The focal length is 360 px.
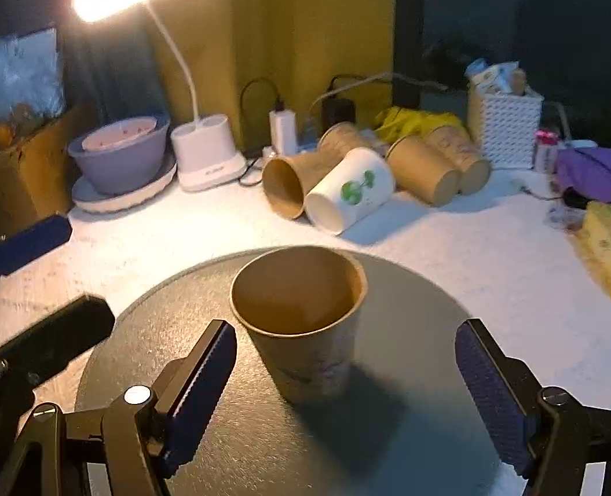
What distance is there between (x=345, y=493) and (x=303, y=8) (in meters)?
0.530

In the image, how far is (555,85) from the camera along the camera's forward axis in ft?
2.070

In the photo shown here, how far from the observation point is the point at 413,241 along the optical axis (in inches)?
13.87

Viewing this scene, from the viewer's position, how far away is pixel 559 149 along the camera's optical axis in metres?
0.421

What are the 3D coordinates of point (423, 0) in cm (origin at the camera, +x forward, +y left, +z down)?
(46.5, -18.5, -41.0)

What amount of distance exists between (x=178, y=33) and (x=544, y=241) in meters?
0.535

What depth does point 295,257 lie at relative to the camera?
0.218 m

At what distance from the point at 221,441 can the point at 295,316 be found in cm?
9.8

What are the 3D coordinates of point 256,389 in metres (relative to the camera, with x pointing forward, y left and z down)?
(0.230, 0.035, 0.097)

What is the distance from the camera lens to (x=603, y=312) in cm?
23.2

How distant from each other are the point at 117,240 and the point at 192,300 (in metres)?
0.167

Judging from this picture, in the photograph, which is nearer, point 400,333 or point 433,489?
point 433,489

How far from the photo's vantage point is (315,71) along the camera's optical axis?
0.474m

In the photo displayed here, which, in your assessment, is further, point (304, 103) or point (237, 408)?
point (304, 103)

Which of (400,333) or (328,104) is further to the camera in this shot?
(328,104)

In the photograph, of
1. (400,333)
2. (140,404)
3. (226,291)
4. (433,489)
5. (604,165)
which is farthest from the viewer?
(604,165)

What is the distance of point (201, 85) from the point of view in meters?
0.475

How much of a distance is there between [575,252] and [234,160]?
474 mm

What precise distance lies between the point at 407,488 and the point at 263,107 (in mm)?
506

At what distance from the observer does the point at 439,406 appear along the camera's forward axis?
7.99 inches

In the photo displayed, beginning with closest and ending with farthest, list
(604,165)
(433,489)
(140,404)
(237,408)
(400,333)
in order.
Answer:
1. (140,404)
2. (433,489)
3. (237,408)
4. (400,333)
5. (604,165)

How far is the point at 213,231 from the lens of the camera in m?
0.401

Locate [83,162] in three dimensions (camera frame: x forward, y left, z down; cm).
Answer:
(41.7, 31.2, -11.2)
